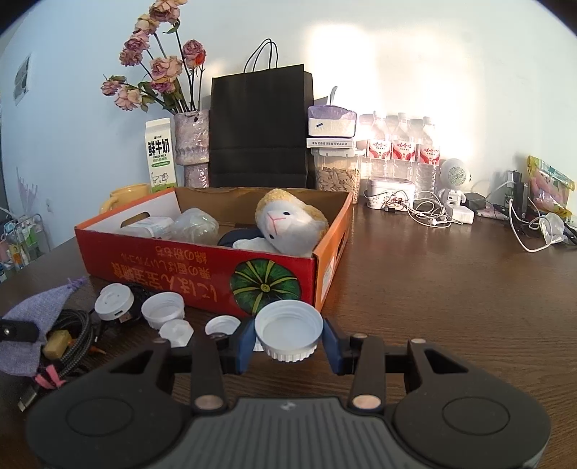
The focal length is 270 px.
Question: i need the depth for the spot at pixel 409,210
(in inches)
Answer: 19.1

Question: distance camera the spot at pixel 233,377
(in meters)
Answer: 0.172

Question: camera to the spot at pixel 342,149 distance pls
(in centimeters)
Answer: 52.1

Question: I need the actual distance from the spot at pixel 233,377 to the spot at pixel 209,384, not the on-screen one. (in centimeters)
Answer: 12.1

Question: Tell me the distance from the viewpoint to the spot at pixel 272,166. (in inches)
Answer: 23.5

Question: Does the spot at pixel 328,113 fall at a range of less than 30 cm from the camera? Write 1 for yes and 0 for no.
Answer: 0

